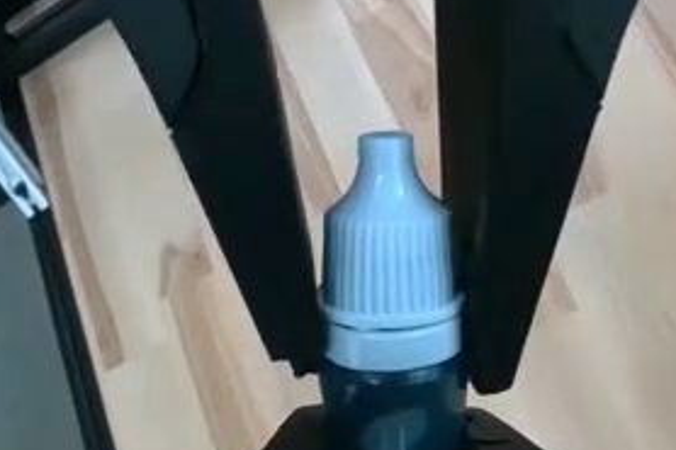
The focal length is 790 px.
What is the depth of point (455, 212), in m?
0.094
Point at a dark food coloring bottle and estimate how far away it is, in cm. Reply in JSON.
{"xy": [392, 378], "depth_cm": 8.7}
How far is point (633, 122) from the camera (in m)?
0.400
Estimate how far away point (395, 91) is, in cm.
45.5
